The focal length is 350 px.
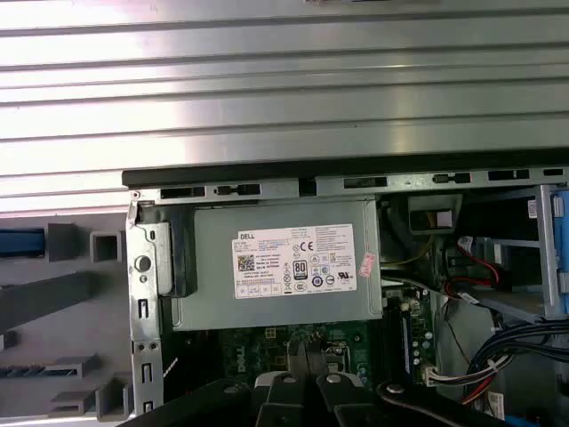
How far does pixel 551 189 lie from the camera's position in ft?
0.737

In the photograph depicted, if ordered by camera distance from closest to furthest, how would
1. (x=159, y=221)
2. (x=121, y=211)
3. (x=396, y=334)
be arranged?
(x=159, y=221) < (x=396, y=334) < (x=121, y=211)

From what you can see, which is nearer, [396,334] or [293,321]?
[293,321]

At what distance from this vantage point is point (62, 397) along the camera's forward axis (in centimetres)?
35.1

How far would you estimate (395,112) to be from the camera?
0.388m

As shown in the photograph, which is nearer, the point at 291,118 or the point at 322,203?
the point at 322,203

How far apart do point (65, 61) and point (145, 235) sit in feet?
0.969

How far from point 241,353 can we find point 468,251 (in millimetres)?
238

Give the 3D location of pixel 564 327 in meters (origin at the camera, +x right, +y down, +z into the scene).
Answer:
(0.226, 0.088, 0.279)

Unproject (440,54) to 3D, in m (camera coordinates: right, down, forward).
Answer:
(0.176, -0.183, 0.390)

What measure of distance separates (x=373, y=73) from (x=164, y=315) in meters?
0.329

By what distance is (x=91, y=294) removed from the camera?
370 mm

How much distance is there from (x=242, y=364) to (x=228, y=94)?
286mm

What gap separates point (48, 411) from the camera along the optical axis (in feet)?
1.189

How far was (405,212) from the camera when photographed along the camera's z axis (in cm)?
23.3

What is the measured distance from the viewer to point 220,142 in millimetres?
383

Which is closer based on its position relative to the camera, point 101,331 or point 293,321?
point 293,321

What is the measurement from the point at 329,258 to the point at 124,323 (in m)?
0.260

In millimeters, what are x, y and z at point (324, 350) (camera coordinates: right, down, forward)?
(43, 135, 361)

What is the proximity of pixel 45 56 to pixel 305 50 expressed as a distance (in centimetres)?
28.4

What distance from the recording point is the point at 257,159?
0.383m

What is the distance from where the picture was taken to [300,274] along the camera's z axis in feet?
0.733

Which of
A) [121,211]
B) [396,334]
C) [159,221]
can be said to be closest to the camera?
[159,221]
